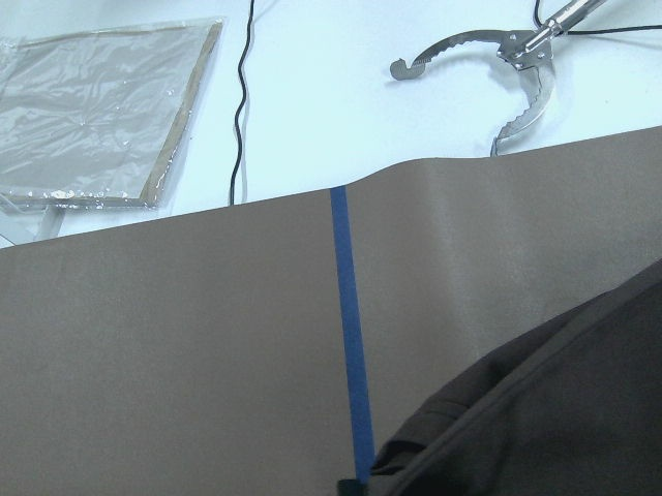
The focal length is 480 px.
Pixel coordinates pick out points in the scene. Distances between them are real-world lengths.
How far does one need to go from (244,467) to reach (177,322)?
93 mm

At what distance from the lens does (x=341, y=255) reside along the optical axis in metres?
0.28

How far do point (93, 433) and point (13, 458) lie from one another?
4.9 cm

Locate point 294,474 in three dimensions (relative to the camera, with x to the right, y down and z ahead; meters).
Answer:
(-0.018, 0.107, 0.229)

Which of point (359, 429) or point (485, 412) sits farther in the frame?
point (359, 429)

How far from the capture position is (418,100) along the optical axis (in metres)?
0.47

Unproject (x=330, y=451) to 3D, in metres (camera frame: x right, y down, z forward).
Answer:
(-0.001, 0.096, 0.231)

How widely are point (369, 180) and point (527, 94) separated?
0.23m

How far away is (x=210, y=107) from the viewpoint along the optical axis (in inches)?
20.90

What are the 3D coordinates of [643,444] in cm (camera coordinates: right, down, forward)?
(12.8, 8.0, 19.6)

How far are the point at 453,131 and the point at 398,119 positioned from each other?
0.180ft

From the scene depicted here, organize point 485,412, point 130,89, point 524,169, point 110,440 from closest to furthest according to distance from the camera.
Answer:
1. point 485,412
2. point 110,440
3. point 524,169
4. point 130,89

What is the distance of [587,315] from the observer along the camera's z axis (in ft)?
0.69

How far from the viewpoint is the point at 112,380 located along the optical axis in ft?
0.90

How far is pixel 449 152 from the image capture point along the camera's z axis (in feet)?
1.42

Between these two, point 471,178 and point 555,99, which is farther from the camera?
point 555,99

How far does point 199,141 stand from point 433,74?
251 millimetres

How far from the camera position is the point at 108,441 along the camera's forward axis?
0.846ft

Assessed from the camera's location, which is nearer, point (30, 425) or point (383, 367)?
point (383, 367)

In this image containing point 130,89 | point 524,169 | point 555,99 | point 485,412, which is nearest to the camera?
point 485,412

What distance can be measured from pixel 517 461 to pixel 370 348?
8.6 centimetres

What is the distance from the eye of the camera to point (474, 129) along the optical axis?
438 millimetres

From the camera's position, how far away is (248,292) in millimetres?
283
